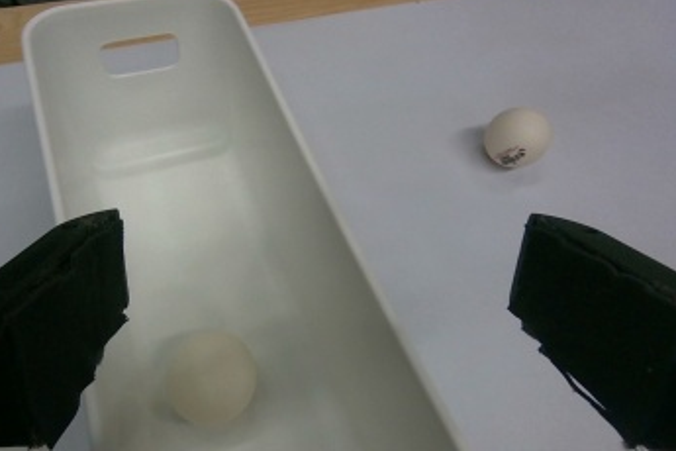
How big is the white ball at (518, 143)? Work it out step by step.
Real span ≈ 3.7 cm
Endpoints: (518, 108), (518, 165)
Apparent span = 165 − 108 = 57 px
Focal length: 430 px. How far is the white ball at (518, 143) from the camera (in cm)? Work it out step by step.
Distance from the camera = focal length × real span / apparent span = 430 × 3.7 / 57 = 27.9 cm
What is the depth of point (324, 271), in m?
0.182
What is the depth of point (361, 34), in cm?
35.8
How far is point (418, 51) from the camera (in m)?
0.354
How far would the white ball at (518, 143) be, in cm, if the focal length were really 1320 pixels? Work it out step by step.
Distance from the camera = focal length × real span / apparent span = 1320 × 3.7 / 57 = 85.7 cm
